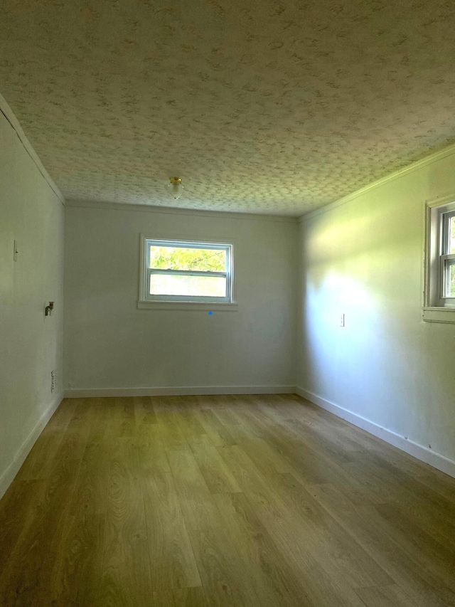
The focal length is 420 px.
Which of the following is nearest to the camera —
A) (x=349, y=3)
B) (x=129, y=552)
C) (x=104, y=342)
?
(x=349, y=3)

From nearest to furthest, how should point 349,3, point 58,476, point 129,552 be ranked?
point 349,3 → point 129,552 → point 58,476

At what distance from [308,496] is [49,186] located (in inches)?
139

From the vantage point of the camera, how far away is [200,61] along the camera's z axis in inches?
79.4

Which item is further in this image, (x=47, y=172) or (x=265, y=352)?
(x=265, y=352)

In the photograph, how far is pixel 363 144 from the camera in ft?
9.87

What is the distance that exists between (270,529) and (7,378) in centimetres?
179

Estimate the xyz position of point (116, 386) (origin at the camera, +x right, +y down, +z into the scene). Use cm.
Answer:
(-134, 101, 511)

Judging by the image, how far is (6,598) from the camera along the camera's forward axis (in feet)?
5.41

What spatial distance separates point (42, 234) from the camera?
3697 millimetres

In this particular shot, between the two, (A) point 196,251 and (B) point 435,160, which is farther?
(A) point 196,251

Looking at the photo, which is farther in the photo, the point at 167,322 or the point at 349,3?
the point at 167,322

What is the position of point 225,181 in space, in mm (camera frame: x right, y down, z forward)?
(-24, -1169, 4047)

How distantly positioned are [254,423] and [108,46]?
11.0ft

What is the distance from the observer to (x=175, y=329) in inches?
208

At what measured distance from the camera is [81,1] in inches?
63.9

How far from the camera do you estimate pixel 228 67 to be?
2061 mm

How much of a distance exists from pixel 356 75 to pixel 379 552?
2334 millimetres

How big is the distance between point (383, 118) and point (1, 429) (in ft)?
9.74

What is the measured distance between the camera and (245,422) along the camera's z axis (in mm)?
4211

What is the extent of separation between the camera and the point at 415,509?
2.46m

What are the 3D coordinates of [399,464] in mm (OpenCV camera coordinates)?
(1289, 1201, 3146)

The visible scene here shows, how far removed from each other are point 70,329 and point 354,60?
415 centimetres
